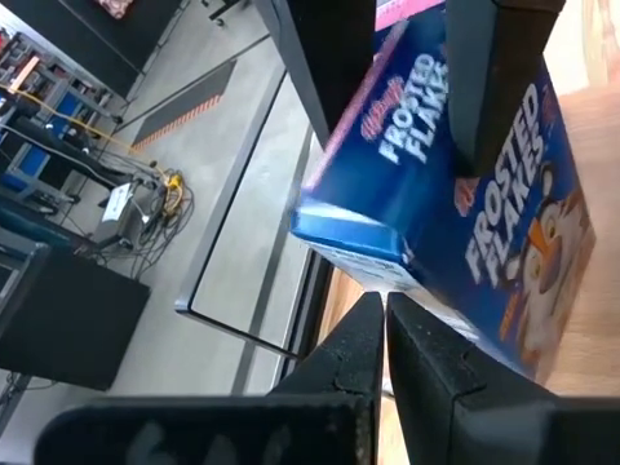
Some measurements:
Point [66, 60] lies at roughly 461 cm from the camera.
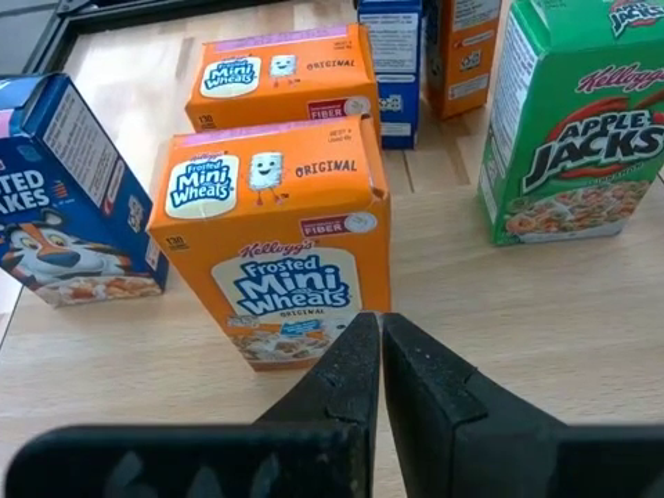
Point [38, 430] lies at roughly 23 cm from the camera.
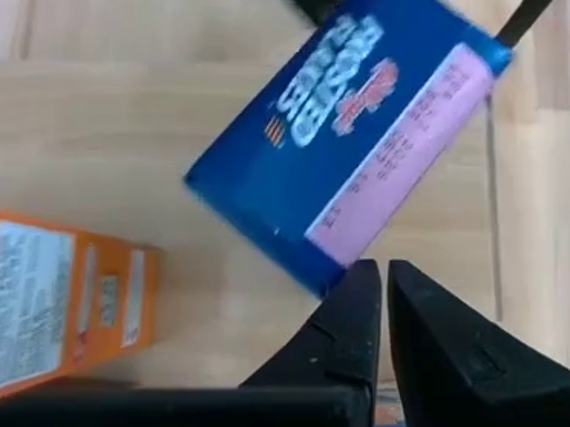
Point [167, 253] lies at roughly 23 cm from the camera.
